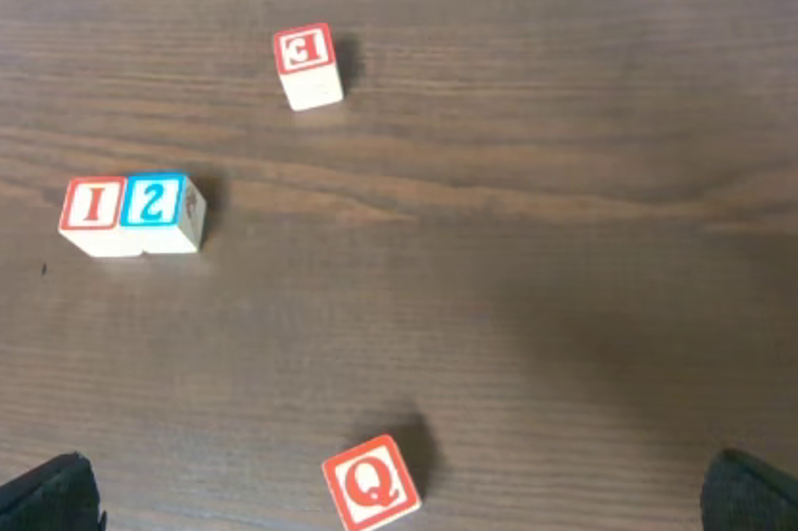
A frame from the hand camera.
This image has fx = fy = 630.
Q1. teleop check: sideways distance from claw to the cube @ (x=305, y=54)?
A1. 0.046 m left

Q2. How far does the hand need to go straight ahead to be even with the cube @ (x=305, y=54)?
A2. 0.271 m

